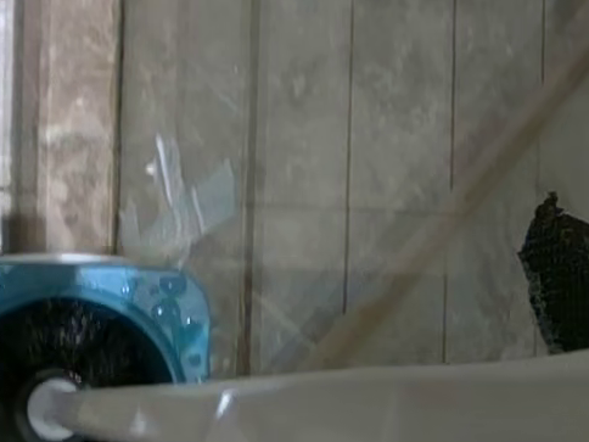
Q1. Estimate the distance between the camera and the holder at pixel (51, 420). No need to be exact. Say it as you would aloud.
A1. two hundred twenty-nine millimetres

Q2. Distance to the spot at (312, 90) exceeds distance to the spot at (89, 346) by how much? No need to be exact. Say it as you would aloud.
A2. two hundred thirty millimetres

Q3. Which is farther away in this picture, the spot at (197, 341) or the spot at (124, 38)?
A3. the spot at (124, 38)

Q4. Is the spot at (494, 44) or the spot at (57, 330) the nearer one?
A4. the spot at (57, 330)

